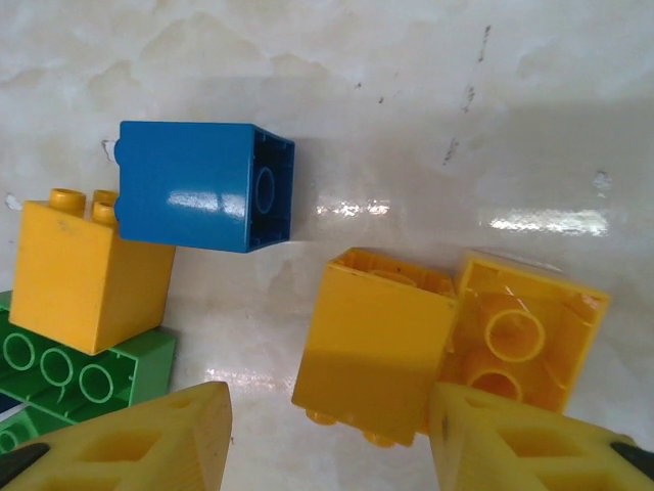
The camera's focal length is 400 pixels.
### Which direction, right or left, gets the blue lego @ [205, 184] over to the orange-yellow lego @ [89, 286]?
left

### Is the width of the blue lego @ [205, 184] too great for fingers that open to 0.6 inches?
yes

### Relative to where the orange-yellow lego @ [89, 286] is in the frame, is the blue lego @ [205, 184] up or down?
up

